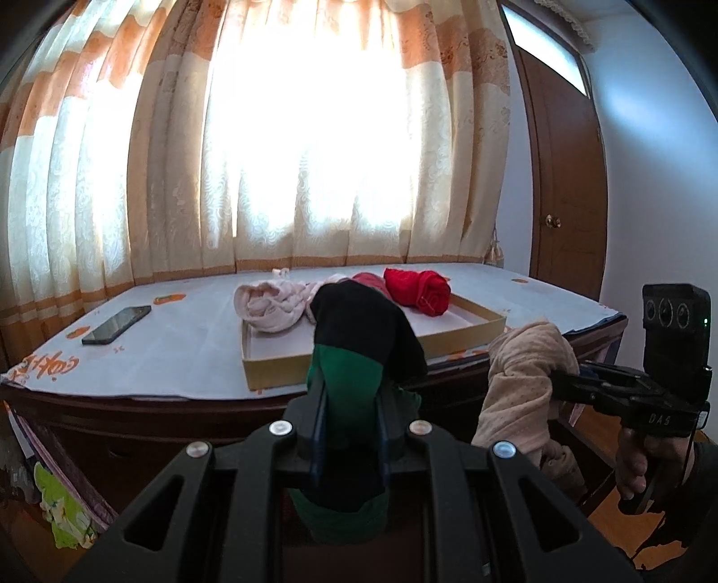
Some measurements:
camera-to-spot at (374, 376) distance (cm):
9
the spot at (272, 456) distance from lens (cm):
6
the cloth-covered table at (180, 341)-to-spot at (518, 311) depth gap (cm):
9
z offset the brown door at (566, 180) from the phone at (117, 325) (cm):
60
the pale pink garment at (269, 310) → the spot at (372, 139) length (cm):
62
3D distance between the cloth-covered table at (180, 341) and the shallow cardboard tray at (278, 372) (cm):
18
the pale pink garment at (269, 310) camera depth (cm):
29
